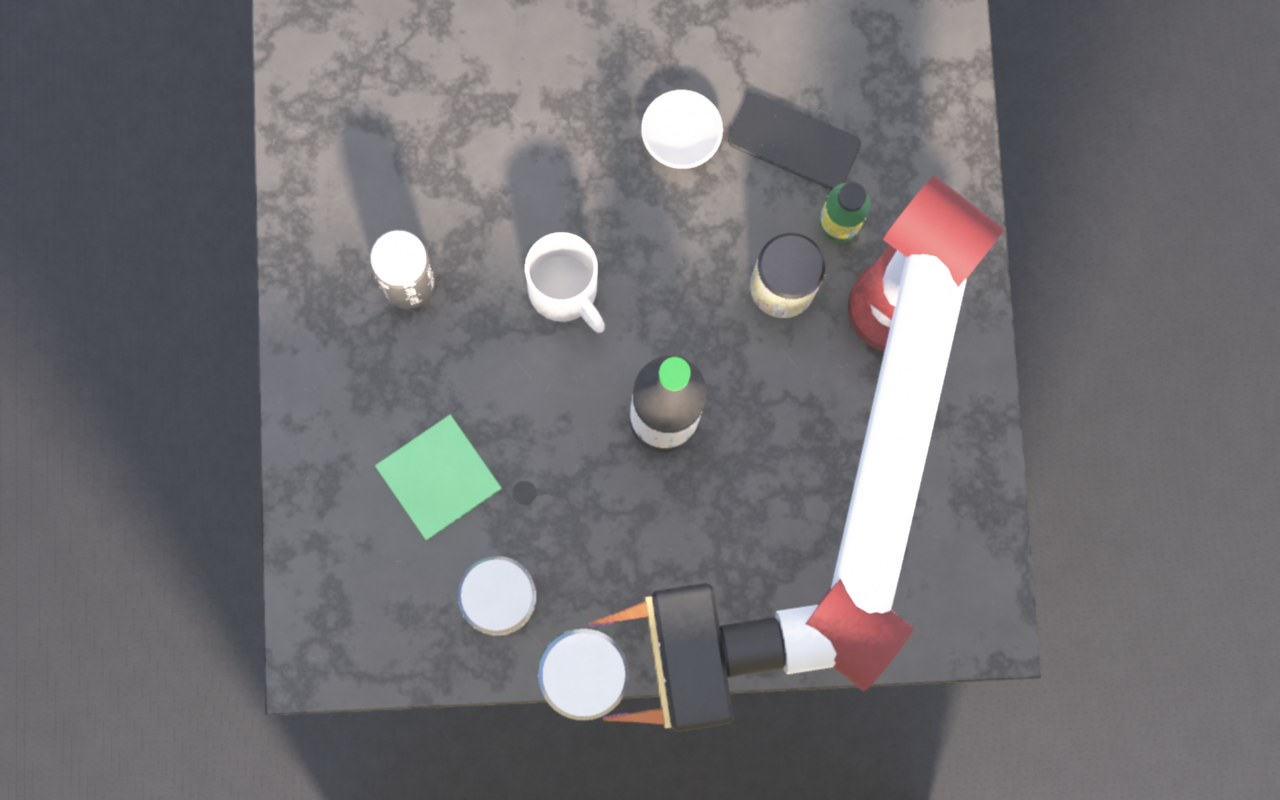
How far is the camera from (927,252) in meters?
1.942

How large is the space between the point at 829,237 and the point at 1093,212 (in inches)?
44.11

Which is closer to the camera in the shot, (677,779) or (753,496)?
(753,496)

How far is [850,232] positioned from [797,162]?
0.110m

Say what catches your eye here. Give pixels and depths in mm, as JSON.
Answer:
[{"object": "mug", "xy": [563, 279], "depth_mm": 2352}]

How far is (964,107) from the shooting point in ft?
7.878

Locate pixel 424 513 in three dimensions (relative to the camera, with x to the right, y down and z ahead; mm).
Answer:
(-239, 126, 2303)

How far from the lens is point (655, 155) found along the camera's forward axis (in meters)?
2.354

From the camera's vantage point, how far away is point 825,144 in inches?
93.74

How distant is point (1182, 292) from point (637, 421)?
1436mm

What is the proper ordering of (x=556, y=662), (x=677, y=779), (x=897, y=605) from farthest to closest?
(x=677, y=779)
(x=897, y=605)
(x=556, y=662)

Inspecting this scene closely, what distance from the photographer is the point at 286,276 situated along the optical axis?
2.348 meters

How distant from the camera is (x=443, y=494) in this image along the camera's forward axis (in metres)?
2.307

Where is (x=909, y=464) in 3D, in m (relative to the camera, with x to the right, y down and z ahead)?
(0.253, 0.060, 1.949)

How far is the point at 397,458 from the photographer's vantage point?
2.312 metres

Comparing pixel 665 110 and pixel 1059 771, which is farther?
pixel 1059 771

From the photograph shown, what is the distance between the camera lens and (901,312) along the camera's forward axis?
1955 millimetres

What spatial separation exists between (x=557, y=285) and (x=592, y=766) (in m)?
1.090
